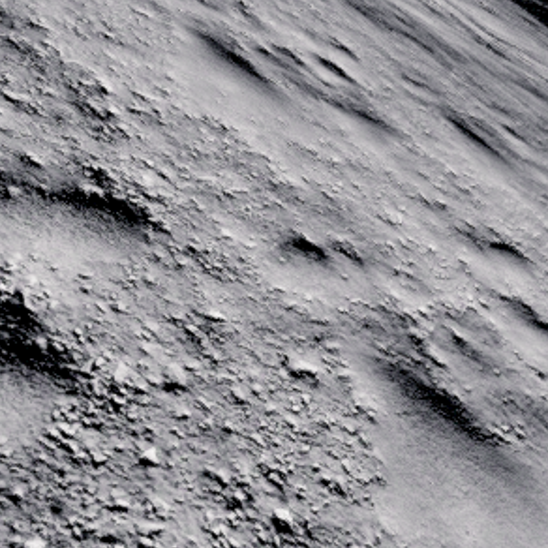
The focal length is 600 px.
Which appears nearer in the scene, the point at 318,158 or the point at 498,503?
the point at 498,503

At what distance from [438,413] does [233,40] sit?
4.64m

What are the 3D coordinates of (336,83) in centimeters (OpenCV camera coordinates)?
(77, -238, 721)

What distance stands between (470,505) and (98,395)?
201 centimetres

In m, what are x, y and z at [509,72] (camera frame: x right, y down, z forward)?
(6.13, -5.23, 14.29)

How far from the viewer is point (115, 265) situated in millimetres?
3478

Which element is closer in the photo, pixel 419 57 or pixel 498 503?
pixel 498 503

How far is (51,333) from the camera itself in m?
3.04

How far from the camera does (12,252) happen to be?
128 inches

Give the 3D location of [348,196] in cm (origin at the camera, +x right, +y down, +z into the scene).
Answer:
(66, -69, 525)

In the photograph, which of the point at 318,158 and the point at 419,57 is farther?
the point at 419,57

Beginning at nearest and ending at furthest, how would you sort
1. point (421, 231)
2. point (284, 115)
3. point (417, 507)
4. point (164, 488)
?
point (164, 488), point (417, 507), point (421, 231), point (284, 115)

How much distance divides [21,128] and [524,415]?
3768 millimetres

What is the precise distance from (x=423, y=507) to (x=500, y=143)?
715cm

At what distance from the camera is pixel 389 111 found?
7441 millimetres

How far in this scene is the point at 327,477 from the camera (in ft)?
10.4

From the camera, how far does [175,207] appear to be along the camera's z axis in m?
4.04

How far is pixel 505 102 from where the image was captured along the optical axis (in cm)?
1153

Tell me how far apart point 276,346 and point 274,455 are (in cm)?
66

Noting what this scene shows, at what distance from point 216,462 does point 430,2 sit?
16619 millimetres

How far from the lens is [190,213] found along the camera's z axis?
13.4ft

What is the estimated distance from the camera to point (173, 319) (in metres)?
3.40

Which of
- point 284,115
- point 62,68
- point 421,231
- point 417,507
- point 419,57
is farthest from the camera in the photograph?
point 419,57
